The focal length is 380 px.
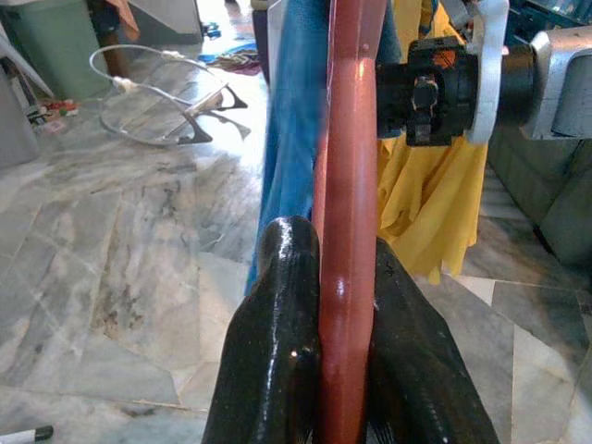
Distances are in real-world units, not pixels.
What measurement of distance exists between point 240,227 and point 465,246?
2.459 feet

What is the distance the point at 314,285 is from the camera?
0.07 m

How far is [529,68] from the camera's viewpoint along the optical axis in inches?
8.49

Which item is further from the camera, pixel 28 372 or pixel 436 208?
pixel 28 372

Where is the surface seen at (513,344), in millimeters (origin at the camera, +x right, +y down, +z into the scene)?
(535, 313, 947)

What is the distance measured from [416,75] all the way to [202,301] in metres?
0.96

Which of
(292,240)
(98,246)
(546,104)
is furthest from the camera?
(98,246)

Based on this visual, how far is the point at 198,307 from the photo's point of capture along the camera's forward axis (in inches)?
41.31

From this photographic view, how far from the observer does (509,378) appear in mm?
887

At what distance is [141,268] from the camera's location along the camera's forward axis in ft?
3.82

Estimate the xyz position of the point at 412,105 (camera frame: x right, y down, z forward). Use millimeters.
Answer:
(67, -69, 228)

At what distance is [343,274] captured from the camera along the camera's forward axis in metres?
0.06

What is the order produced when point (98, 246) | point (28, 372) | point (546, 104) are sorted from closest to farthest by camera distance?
1. point (546, 104)
2. point (28, 372)
3. point (98, 246)

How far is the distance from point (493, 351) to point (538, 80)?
0.90 meters

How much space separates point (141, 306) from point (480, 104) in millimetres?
1048

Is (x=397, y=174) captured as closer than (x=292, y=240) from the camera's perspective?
No

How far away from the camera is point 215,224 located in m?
1.32

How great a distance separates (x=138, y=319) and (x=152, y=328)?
5.6 centimetres

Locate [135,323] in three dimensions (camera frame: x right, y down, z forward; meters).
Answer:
(-0.444, 0.278, 1.016)

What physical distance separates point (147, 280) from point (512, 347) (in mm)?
1012

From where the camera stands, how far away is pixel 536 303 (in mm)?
1029

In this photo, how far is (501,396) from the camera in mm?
859

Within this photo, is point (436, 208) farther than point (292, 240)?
Yes
